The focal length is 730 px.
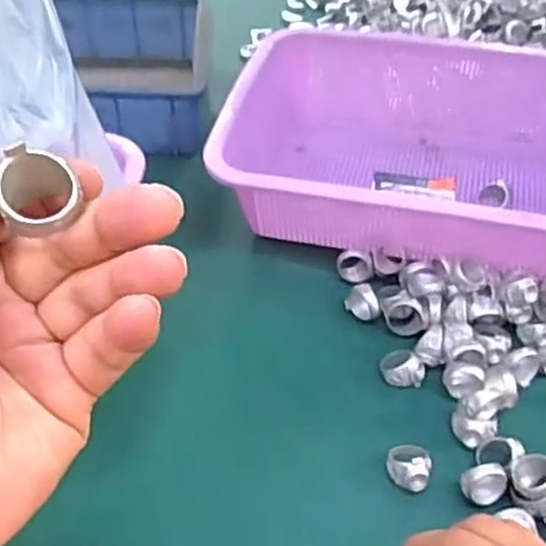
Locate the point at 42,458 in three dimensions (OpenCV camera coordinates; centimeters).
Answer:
(-6.3, 5.1, 19.6)

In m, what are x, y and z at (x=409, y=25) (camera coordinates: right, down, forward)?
(0.135, -0.245, 0.728)

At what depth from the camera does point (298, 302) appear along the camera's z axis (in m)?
0.517

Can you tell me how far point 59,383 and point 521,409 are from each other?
34.7cm

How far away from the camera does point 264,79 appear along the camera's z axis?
60.0 centimetres

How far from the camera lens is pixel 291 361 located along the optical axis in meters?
0.478

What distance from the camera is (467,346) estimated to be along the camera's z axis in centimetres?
47.0

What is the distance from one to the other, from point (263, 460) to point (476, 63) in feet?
1.417

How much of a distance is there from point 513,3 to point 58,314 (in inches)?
25.33

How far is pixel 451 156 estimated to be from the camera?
2.063ft

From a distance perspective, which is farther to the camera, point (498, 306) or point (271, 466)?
point (498, 306)

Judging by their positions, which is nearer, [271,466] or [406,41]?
[271,466]

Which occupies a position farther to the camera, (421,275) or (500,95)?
(500,95)

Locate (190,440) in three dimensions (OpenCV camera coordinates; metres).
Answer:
(-0.049, 0.100, 0.430)

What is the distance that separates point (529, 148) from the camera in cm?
62.8

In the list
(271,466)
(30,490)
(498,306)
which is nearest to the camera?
(30,490)

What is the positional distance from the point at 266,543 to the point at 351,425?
93 millimetres

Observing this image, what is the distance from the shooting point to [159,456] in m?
0.422

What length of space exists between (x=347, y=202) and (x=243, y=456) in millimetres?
200

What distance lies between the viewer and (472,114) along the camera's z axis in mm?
653

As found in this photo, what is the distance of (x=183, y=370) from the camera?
463mm

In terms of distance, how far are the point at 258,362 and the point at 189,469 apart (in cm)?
8.8

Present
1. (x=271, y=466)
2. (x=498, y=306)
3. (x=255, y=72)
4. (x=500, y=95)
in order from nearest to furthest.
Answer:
(x=271, y=466) → (x=498, y=306) → (x=255, y=72) → (x=500, y=95)
